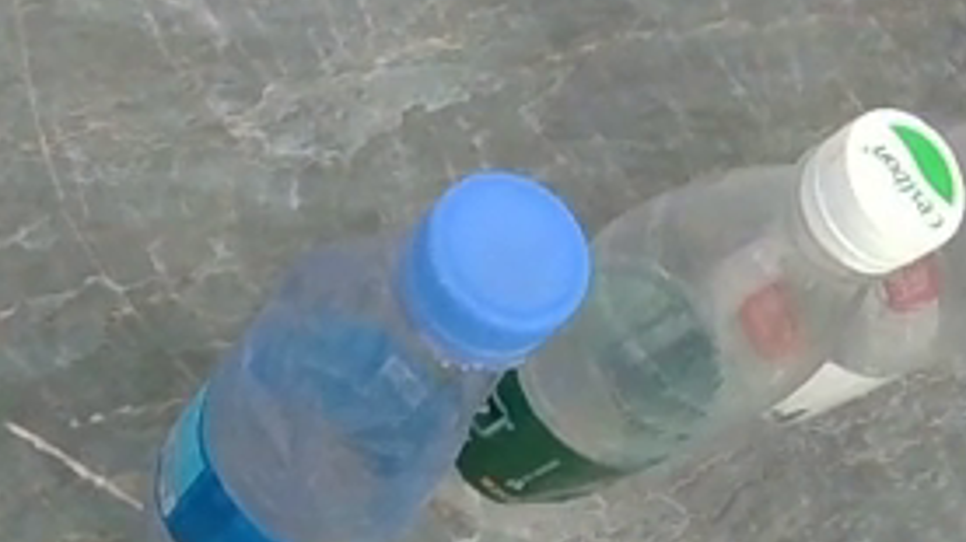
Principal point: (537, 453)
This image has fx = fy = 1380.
<question>xyz of the bottle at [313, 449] relative to the camera, in cm, axes x right, y down, z forward.</question>
<answer>(-4.8, -0.1, 29.2)</answer>
